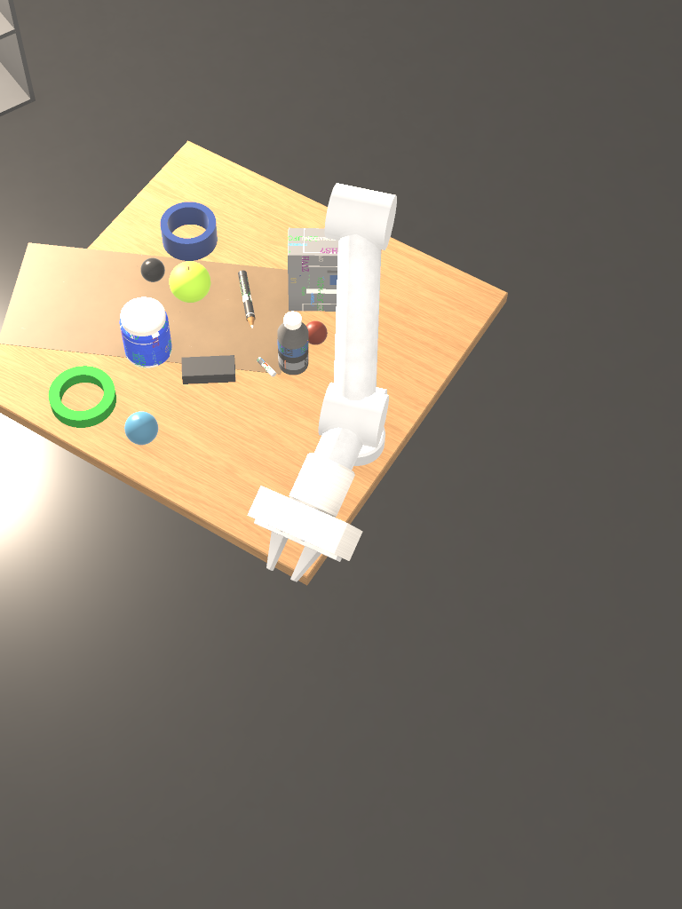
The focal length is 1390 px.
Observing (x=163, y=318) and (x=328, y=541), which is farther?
(x=163, y=318)

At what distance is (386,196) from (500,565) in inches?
52.47

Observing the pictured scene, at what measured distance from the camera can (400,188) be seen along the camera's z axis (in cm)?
353.9

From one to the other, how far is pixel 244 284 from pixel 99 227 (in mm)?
1039

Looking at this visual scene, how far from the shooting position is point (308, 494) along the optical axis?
1.827m

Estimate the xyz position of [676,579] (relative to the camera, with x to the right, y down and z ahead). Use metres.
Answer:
(0.713, 0.265, 2.963)

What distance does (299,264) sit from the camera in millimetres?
2414

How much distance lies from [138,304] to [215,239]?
26.6cm

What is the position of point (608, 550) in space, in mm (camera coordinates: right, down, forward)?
(576, 207, 2996)

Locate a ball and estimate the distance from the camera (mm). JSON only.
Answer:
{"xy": [153, 270], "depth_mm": 2521}

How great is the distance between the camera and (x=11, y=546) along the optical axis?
9.759 feet

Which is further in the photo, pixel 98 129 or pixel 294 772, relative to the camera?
pixel 98 129

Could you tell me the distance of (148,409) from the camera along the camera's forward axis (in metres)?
2.408

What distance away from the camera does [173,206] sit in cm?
259.0

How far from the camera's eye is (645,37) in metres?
3.852

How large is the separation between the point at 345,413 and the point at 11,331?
0.901 metres

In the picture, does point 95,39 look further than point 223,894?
Yes

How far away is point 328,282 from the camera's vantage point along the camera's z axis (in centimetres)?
245.7
